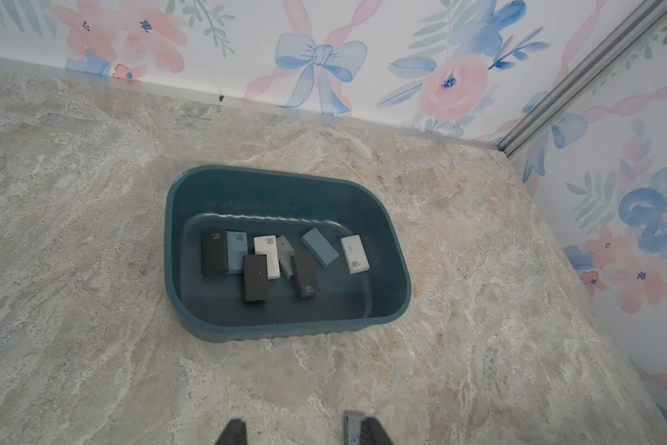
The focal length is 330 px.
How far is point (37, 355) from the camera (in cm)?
26.4
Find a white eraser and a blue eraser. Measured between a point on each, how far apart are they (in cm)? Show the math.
White eraser: pixel (353, 250), depth ≈ 41.8 cm
Blue eraser: pixel (313, 241), depth ≈ 40.4 cm
Offset in the image plane ≈ 5.1 cm
Depth offset = 41.8 - 40.4 = 1.4 cm
Distance = sqrt(offset in the image plane^2 + depth offset^2) = sqrt(5.1^2 + 1.4^2) = 5.3 cm
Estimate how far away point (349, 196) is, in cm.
41.0
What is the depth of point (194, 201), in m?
0.349
